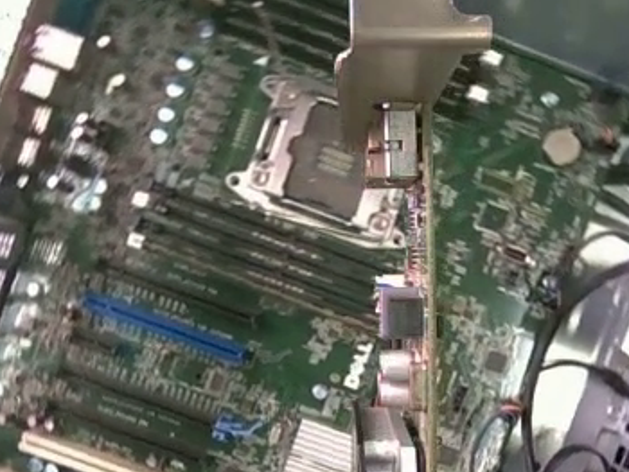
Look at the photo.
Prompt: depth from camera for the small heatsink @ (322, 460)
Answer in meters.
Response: 0.374

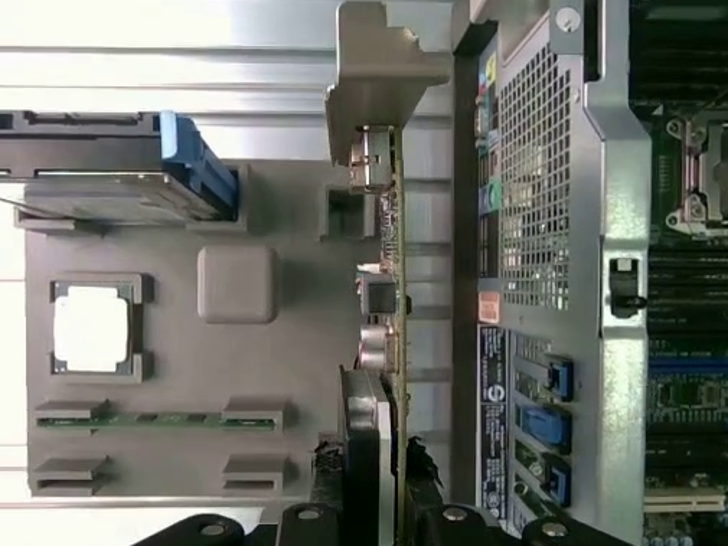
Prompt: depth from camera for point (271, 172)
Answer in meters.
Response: 0.353

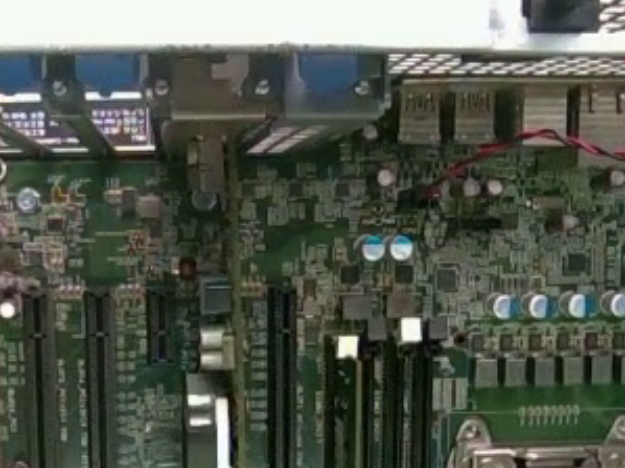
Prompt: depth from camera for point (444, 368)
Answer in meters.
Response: 0.291

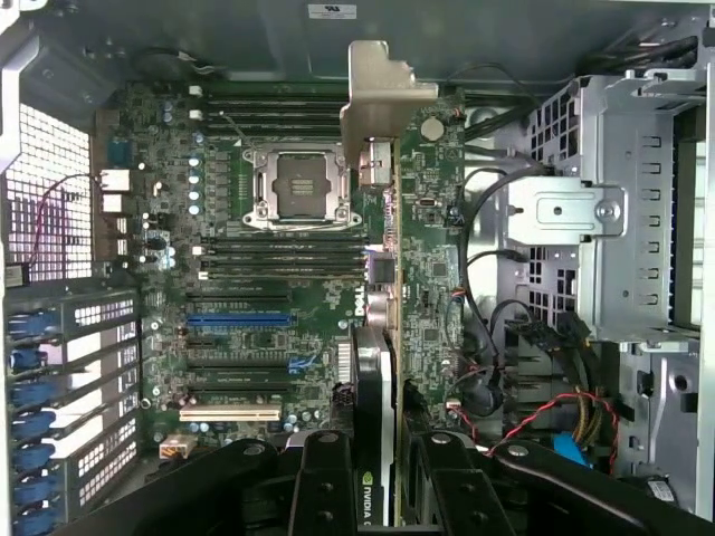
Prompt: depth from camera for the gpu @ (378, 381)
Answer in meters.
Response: 0.133

